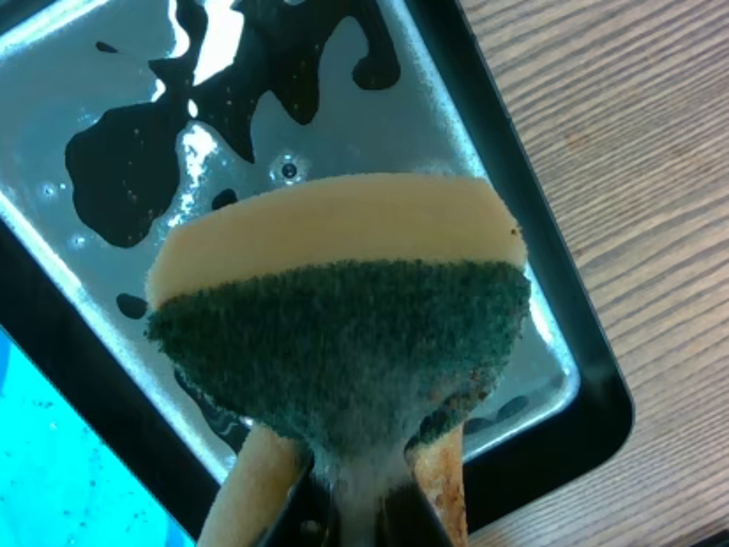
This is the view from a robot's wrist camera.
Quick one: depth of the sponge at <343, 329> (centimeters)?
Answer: 7.8
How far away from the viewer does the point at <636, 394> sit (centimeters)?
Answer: 29.0
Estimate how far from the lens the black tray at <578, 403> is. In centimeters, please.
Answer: 27.4
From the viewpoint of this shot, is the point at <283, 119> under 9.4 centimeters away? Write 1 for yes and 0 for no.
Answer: 0
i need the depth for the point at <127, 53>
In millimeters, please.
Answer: 206
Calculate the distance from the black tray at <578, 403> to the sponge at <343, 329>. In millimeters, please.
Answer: 229
